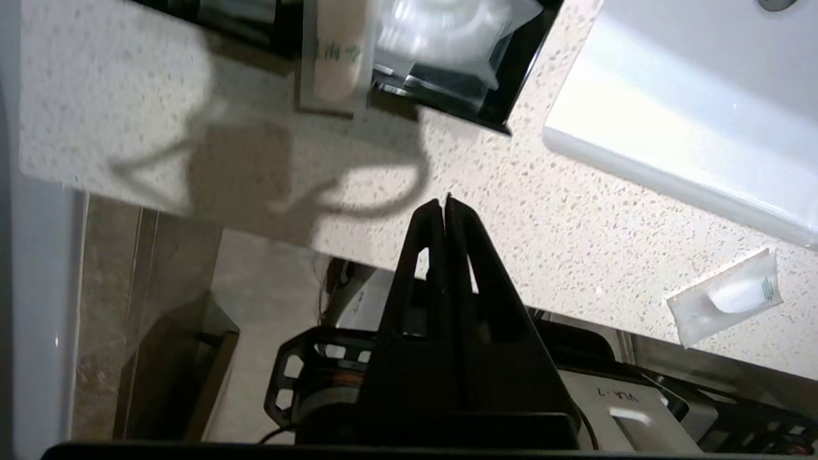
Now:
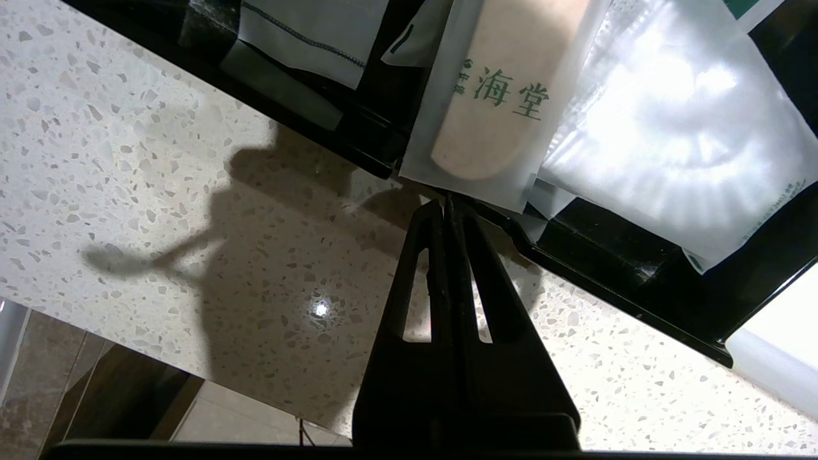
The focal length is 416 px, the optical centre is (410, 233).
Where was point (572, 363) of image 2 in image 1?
[463, 169]
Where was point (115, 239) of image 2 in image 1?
[156, 138]
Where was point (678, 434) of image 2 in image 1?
[550, 210]
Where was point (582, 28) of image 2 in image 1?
out of view
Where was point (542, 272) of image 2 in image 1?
[424, 107]
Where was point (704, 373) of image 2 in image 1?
[552, 160]
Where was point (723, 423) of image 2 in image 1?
[577, 196]
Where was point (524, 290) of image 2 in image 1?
[417, 122]
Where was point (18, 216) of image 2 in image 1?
[95, 134]
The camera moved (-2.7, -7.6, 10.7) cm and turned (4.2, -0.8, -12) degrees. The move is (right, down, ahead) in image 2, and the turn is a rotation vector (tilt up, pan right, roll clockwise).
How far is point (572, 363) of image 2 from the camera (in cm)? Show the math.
Match in image 1: (463, 169)
Lens distortion: small
With the camera's turn undone = (463, 169) rotated by (-4.2, 0.8, 12) degrees = (477, 213)
Shift in y = 213 - 363 = -150 px
Pixels from centre = 213 - 233 = -20 px
Depth = (focal length * move down - pixels from centre * move ahead) / shift = (416 * (-7.6) - (-20) * 10.7) / (-150) = (-3161.6 - (-214)) / (-150) = -2947.6 / (-150) = 19.7 cm
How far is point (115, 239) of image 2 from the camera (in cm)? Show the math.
Match in image 1: (156, 138)
Lens distortion: small
With the camera's turn undone = (156, 138) rotated by (-4.2, 0.8, 12) degrees = (190, 122)
Shift in y = 122 - 239 = -117 px
Pixels from centre = 122 - 233 = -111 px
Depth = (focal length * move down - pixels from centre * move ahead) / shift = (416 * (-7.6) - (-111) * 10.7) / (-117) = (-3161.6 - (-1187.7)) / (-117) = -1973.9 / (-117) = 16.9 cm
